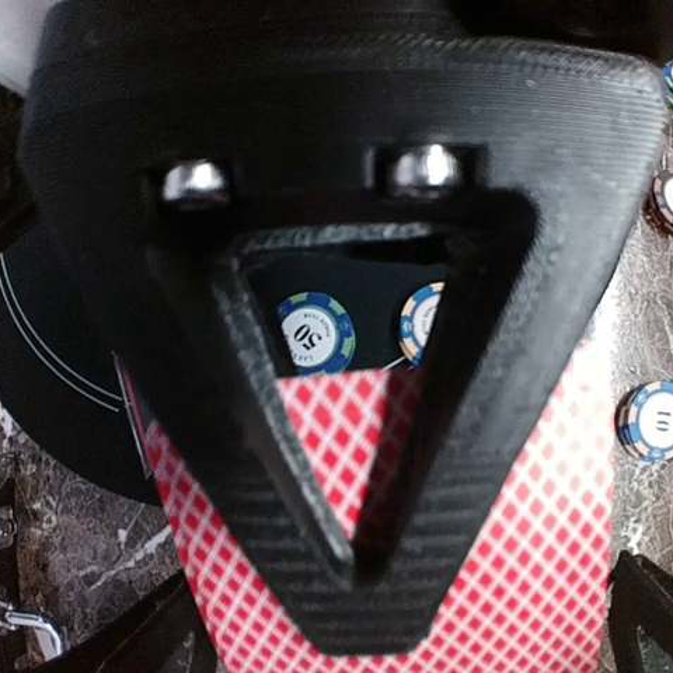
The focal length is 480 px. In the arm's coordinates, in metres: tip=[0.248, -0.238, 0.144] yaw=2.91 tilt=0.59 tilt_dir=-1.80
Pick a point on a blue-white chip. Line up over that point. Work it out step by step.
Blue-white chip: at (658, 417)
Going straight down, the gripper lands at: (415, 593)
Offset right in the image: about 0.123 m
Offset up in the image: about 0.033 m
Image right, in the arm's axes = (cos(yaw), sin(yaw)) = (cos(2.91), sin(2.91)) = (-0.973, 0.230)
Image up, in the arm's axes = (-sin(yaw), cos(yaw)) = (-0.230, -0.973)
Move = offset right * image right + offset up * image up = 0.123 * (-0.973, 0.230) + 0.033 * (-0.230, -0.973) = (-0.127, -0.004) m
Target = tip + move = (0.248, -0.238) + (-0.127, -0.004) = (0.121, -0.242) m
Distance to move = sqrt((-0.127)^2 + (-0.004)^2) = 0.127 m
Already lined up (within 0.02 m)? 0.127 >= 0.02, so no
